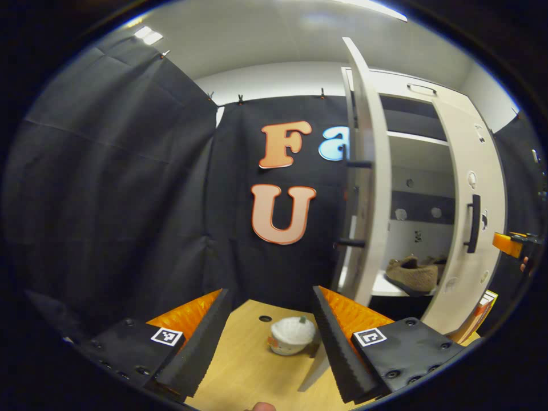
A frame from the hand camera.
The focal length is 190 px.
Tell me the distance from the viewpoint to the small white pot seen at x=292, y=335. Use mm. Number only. 456
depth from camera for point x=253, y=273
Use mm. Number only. 1011
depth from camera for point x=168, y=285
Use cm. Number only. 78.7
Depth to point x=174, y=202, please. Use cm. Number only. 85.8
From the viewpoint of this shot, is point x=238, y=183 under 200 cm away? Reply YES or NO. YES
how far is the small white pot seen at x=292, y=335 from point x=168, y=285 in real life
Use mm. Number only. 718
